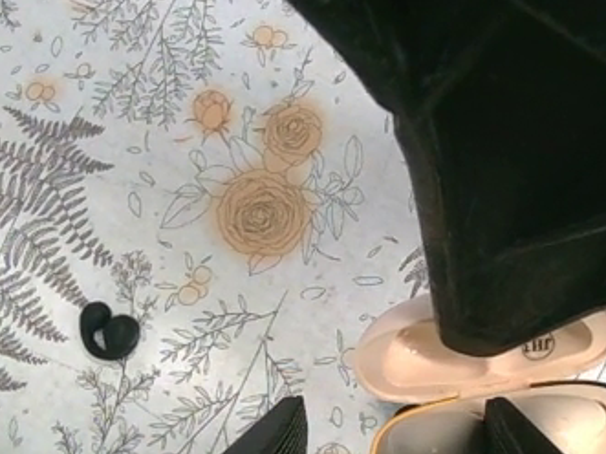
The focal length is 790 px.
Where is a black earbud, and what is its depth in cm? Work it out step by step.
Pixel: (101, 326)
Edges: (80, 319), (135, 349)
Size in pixels = sqrt((135 - 80)^2 + (349 - 319)^2) = 63 px
Real size: about 2.7 cm
Distance from the camera = focal length * real size / size in pixels = 790 * 2.7 / 63 = 33.9 cm
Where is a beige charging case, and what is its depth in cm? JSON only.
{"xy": [414, 372], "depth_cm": 15.6}
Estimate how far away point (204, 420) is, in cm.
33.3
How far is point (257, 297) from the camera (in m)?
0.345
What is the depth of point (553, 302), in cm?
13.4
